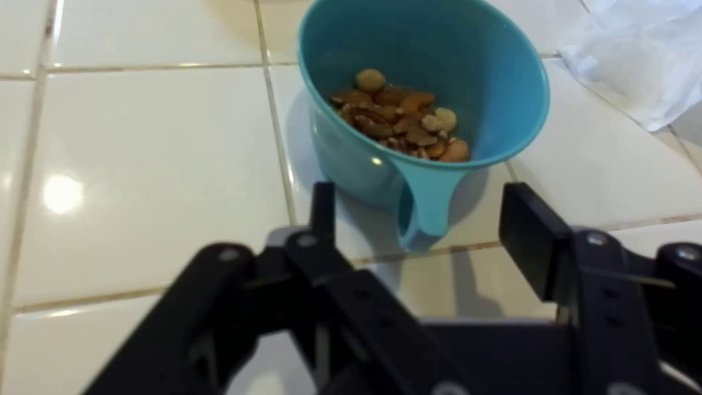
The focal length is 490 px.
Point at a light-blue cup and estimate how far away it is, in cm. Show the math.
Pixel: (398, 23)
Edge pixels: (326, 175), (487, 3)
Size in the image = √((487 − 326)² + (175 − 3)²) = 236 px
Physical size ≈ 9.8 cm
Distance from the camera = focal length × physical size / size in the image = 490 × 9.8 / 236 = 20.3 cm
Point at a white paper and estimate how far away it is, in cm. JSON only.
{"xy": [664, 47], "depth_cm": 28.7}
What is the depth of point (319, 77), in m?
0.214
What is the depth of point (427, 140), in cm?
21.4
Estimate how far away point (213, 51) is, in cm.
25.2
